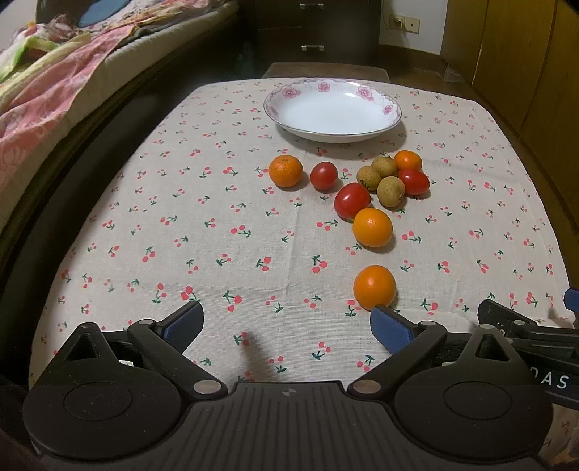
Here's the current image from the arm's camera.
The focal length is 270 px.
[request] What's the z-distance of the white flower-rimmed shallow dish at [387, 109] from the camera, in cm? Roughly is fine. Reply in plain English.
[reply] Close to 33 centimetres.
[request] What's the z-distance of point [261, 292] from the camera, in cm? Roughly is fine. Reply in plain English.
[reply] Close to 22 centimetres.
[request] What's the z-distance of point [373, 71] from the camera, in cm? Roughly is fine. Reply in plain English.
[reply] Close to 52 centimetres.
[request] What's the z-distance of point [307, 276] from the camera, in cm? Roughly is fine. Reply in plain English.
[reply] Close to 22 centimetres.
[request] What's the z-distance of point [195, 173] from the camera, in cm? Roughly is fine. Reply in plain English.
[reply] Close to 30 centimetres.
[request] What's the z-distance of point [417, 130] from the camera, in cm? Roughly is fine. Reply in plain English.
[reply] Close to 34 centimetres.
